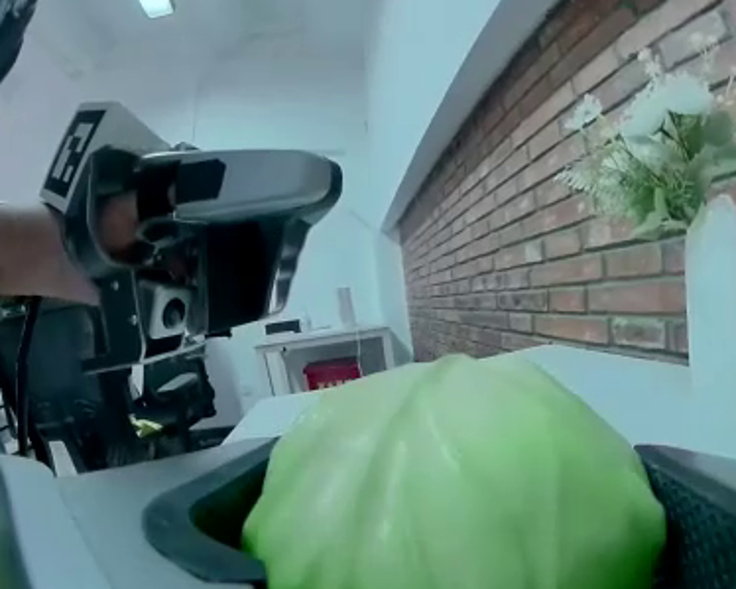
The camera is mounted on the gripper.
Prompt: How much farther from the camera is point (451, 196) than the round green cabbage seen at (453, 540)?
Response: about 107.0 centimetres

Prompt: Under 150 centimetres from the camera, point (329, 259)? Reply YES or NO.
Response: NO

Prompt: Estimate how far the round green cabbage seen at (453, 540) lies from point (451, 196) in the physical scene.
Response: about 120.0 centimetres

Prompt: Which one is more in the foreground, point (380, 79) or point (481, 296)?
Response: point (481, 296)

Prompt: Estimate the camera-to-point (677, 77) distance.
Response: about 12.3 centimetres

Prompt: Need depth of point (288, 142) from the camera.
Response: about 237.2 centimetres

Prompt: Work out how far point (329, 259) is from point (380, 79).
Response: about 127.2 centimetres

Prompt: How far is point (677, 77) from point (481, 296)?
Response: about 85.2 centimetres

